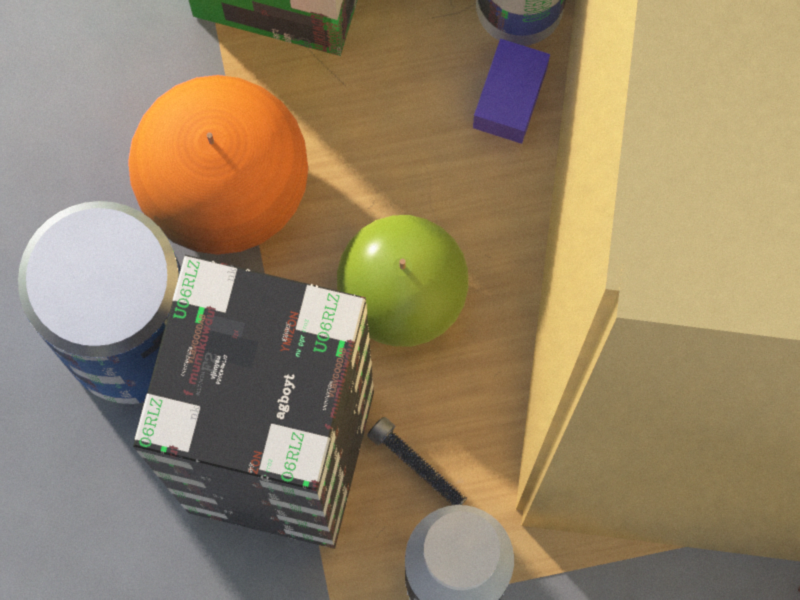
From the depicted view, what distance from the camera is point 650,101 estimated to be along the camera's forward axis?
55.2cm

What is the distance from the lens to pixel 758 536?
3.012 feet

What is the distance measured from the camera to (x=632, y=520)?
0.920m

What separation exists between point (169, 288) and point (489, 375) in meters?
0.182

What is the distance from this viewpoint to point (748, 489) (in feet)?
2.597

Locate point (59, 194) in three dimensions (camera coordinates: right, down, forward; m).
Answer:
(-0.161, -0.050, 1.024)

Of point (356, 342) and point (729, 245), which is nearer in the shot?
point (729, 245)

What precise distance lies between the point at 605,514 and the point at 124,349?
21.3 cm

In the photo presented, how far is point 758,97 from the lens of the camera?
55.3cm

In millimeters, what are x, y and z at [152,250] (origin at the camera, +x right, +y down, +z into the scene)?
(-102, -20, 892)

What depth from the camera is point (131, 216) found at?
895 millimetres

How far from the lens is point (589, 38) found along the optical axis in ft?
2.710

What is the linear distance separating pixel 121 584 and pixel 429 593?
0.568ft

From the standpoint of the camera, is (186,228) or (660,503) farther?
(186,228)

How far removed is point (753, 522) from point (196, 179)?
0.282 metres

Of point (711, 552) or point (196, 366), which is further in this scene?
point (711, 552)

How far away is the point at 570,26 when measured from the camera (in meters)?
1.040
